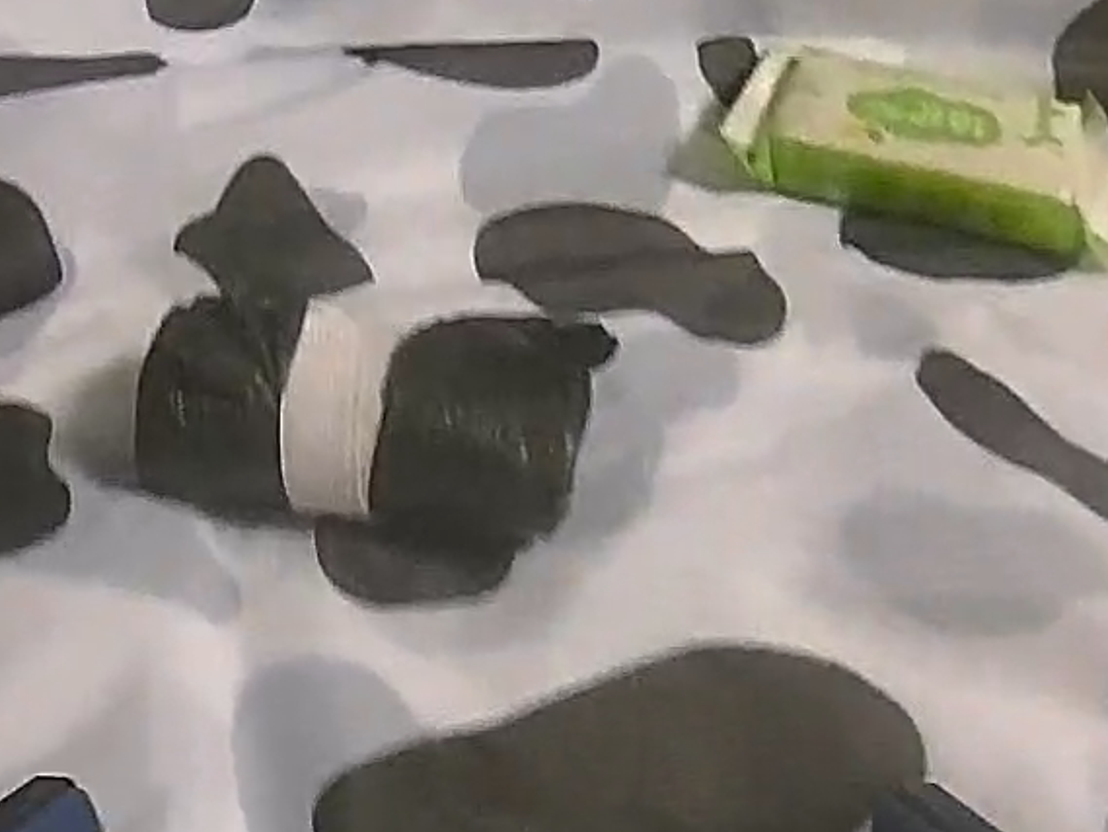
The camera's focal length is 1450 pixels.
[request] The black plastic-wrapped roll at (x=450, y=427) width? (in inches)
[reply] 1.5 inches
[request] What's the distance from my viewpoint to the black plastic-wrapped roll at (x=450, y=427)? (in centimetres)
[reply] 27.3 centimetres
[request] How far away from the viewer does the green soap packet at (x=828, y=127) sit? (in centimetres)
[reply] 36.9 centimetres
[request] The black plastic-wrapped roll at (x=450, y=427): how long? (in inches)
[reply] 3.4 inches
